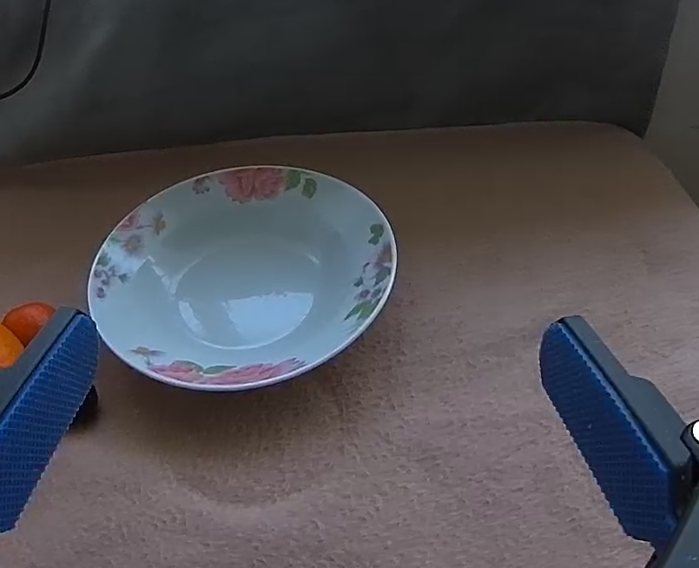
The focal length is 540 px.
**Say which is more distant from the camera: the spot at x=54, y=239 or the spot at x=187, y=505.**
The spot at x=54, y=239.

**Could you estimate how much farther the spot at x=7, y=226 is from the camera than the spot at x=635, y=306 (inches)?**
Approx. 3.1 inches.

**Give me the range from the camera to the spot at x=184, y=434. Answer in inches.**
Approx. 10.2 inches.

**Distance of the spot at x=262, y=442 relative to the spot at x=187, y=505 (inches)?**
Approx. 2.0 inches.

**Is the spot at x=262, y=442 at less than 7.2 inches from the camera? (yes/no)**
No.

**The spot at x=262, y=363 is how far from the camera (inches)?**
Approx. 10.6 inches.

